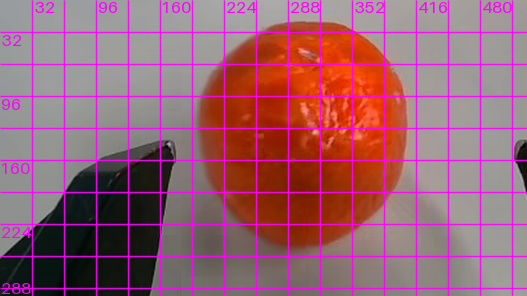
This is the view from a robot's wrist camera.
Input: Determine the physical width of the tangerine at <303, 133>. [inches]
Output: ~2.4 inches
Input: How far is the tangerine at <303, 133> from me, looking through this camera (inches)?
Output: ~5.4 inches
